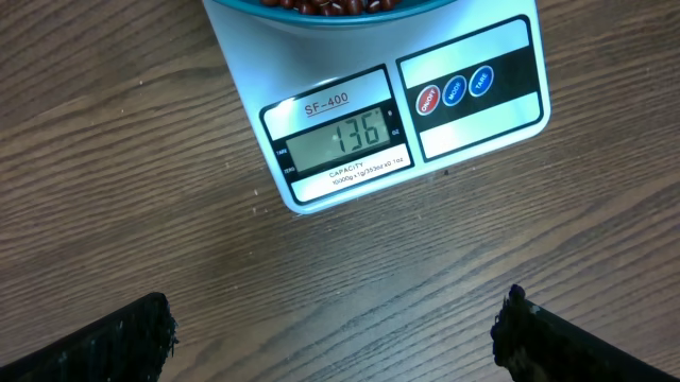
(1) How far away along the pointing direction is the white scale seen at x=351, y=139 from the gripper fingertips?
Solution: Approximately 10.4 centimetres
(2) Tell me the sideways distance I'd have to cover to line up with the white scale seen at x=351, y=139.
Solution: Right 0.6 centimetres
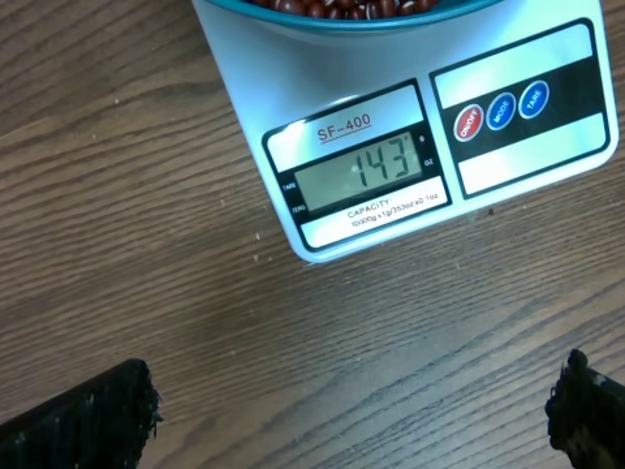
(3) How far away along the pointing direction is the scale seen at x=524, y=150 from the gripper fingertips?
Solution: Approximately 11.0 centimetres
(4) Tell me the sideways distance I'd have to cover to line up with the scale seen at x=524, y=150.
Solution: Right 7.0 centimetres
